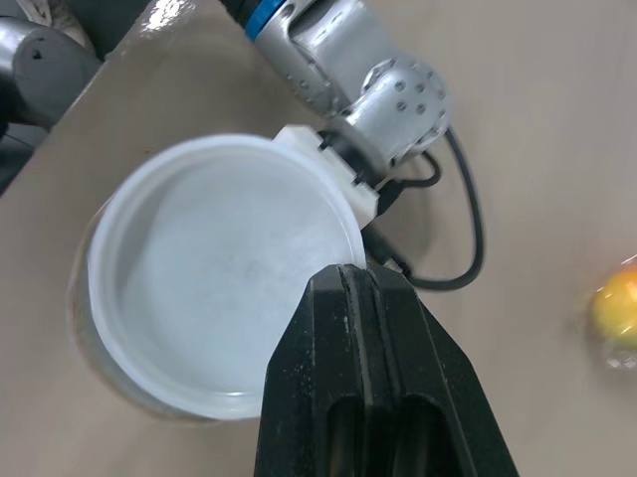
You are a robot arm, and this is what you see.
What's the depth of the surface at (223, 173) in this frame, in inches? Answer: 4.1 in.
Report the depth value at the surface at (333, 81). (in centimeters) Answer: 20.4 cm.
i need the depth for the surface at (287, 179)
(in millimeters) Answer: It's roughly 105 mm from the lens.
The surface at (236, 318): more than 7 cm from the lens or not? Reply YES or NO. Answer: YES
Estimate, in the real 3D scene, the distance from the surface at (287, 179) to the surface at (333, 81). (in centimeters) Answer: The distance is about 12.0 cm.
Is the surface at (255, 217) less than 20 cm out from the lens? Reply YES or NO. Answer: YES
